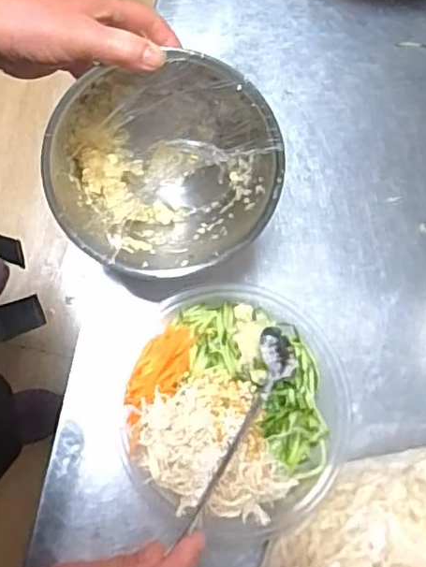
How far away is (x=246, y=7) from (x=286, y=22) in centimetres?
4.3

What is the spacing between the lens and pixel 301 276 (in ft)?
1.799

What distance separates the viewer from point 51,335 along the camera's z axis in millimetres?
1280

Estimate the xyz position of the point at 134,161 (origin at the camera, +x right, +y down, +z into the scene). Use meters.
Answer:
(-0.062, -0.097, 0.458)

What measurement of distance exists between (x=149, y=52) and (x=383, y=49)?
13.59 inches

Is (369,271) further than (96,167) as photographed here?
Yes

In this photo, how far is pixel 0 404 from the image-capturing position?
1079 millimetres

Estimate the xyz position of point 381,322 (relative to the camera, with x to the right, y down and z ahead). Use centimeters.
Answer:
(14.2, 2.8, 55.3)

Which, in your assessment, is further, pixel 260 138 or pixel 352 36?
pixel 352 36

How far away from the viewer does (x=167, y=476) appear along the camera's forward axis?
1.472 feet

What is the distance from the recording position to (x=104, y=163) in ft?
1.451

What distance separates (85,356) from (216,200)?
0.877 meters

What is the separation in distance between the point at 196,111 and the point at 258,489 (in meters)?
0.269

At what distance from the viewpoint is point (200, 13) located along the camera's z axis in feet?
1.869

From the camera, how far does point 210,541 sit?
509mm

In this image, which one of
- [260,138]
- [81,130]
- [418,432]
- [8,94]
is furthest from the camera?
[8,94]

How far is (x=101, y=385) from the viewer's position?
4.179ft

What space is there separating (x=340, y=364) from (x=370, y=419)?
0.048 meters

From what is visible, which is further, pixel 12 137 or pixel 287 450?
pixel 12 137

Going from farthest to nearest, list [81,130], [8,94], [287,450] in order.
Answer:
[8,94], [287,450], [81,130]

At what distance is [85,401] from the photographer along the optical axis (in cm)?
125.2

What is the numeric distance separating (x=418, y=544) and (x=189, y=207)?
0.274 meters

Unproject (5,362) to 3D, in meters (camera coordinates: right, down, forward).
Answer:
(-0.433, 0.157, 1.261)
